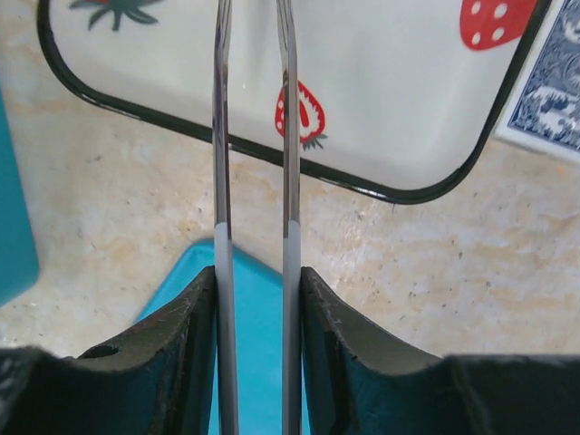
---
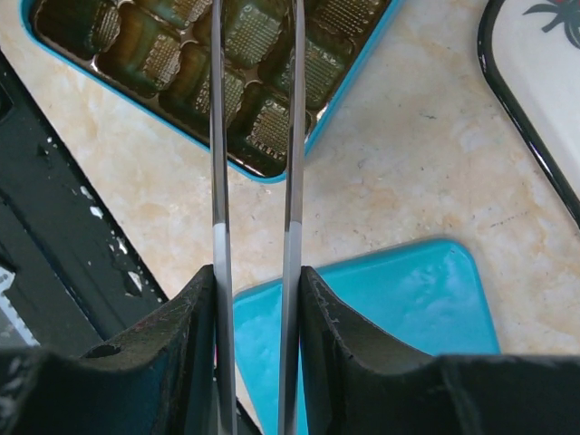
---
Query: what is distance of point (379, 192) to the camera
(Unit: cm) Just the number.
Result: 27.2
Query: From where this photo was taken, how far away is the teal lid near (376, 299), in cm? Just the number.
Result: 28.1
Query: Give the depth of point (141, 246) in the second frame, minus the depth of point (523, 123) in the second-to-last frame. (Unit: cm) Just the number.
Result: 6.6
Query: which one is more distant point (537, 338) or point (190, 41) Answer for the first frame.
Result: point (537, 338)
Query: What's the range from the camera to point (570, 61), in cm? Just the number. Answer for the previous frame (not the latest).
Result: 22.4
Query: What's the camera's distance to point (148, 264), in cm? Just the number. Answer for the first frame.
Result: 26.2
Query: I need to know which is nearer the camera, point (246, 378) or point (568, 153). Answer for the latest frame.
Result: point (568, 153)
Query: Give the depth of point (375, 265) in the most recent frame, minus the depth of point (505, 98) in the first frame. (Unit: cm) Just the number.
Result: 4.7
